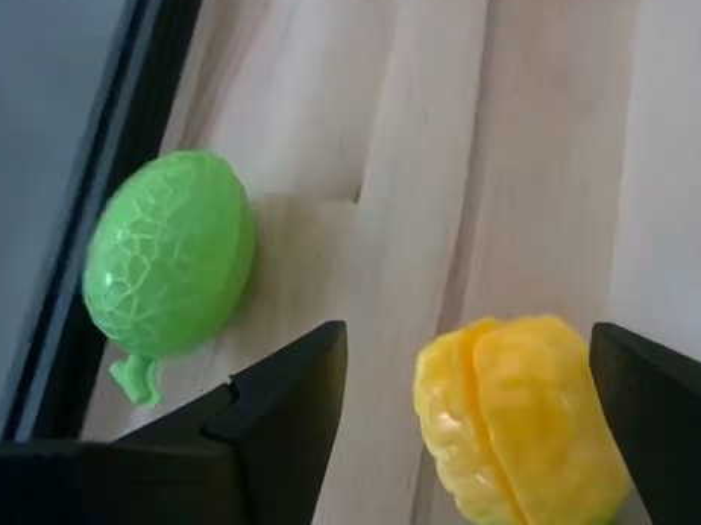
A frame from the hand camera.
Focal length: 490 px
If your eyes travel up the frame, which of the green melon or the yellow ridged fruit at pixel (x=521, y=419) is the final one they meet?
The green melon.
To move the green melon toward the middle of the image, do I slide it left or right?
Right.
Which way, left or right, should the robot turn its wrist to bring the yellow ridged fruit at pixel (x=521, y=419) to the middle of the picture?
Right.
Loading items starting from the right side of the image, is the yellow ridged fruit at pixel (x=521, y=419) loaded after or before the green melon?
Before.
